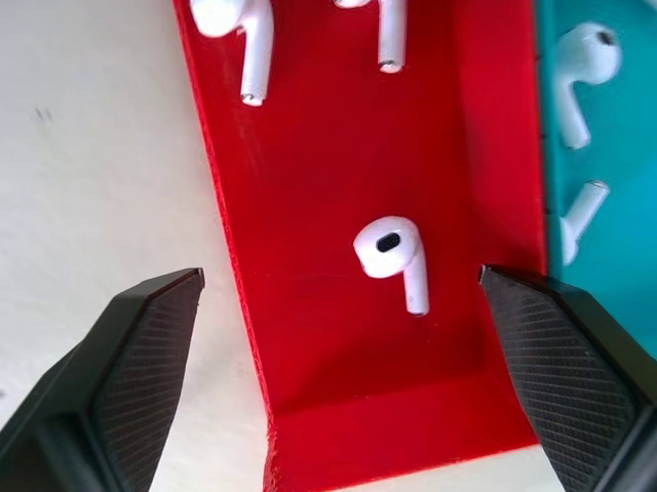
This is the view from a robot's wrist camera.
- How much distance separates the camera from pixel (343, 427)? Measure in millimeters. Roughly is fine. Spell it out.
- One hundred thirty-six millimetres.
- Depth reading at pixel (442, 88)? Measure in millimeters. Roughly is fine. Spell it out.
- One hundred thirty-one millimetres.
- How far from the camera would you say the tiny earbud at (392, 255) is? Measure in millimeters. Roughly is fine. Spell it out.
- One hundred twenty-two millimetres.
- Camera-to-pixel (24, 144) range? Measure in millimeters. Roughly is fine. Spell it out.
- One hundred twenty-one millimetres.
